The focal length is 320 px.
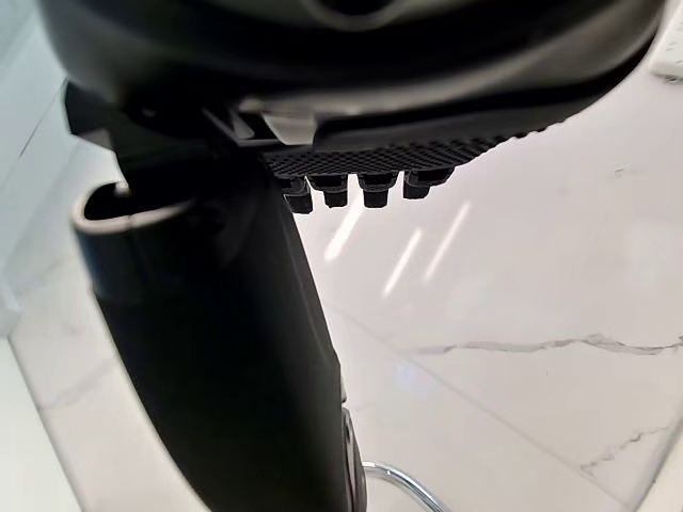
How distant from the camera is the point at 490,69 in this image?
1.67 inches

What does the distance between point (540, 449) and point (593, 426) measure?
0.244ft

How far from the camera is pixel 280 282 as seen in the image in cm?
5.2

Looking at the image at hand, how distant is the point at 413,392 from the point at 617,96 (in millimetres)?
583

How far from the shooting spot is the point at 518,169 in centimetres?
54.5

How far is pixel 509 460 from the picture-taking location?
1.449 ft

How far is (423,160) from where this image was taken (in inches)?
2.69

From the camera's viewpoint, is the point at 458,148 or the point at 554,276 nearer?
the point at 458,148

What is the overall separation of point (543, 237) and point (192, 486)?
0.561 meters

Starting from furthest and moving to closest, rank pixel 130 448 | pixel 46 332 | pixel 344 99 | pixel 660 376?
1. pixel 46 332
2. pixel 130 448
3. pixel 660 376
4. pixel 344 99

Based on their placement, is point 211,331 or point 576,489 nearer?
point 211,331

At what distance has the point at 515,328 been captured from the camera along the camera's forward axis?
482mm

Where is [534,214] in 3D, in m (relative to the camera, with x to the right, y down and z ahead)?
(0.301, -0.075, 0.514)

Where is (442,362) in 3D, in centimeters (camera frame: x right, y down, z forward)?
(15.2, 16.2, 51.2)

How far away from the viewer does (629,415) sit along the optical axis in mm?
400

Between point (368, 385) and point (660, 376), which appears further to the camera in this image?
point (368, 385)

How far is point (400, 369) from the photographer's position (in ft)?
1.762

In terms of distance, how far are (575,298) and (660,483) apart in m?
0.234

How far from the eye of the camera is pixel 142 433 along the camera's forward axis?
736 millimetres

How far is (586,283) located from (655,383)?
0.478ft

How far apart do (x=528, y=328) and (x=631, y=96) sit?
1.339 feet

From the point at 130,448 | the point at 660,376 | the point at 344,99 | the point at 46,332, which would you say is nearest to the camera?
the point at 344,99

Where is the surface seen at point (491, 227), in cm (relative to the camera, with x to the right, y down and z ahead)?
(24.2, -5.7, 53.7)
